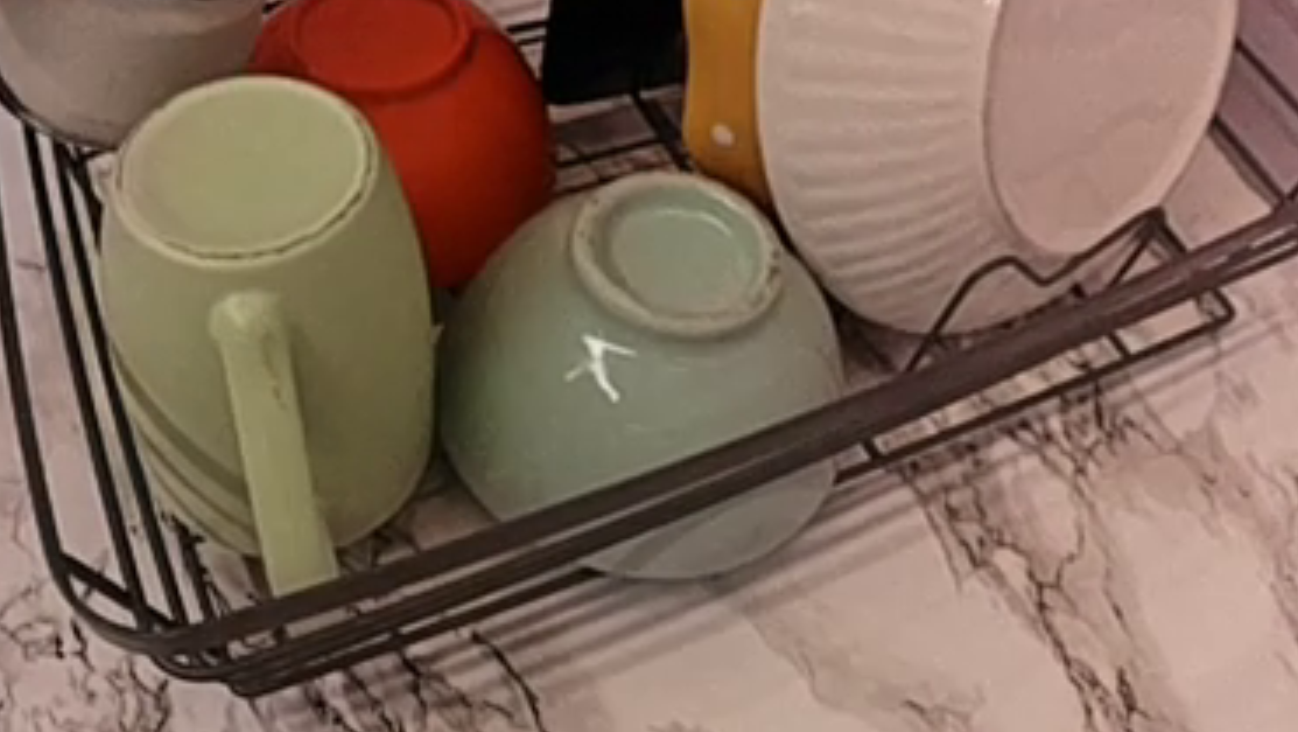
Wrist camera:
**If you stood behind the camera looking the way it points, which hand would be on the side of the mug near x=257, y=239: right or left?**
left

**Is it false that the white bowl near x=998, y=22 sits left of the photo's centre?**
yes

